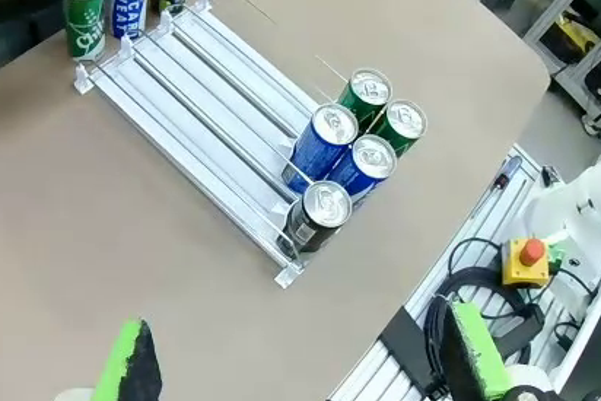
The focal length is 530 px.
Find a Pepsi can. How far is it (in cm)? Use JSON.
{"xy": [368, 164], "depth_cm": 54.9}
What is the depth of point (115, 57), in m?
0.682
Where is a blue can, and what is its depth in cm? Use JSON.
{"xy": [326, 139], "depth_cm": 54.9}
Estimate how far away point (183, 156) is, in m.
0.653
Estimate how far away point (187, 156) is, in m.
0.655
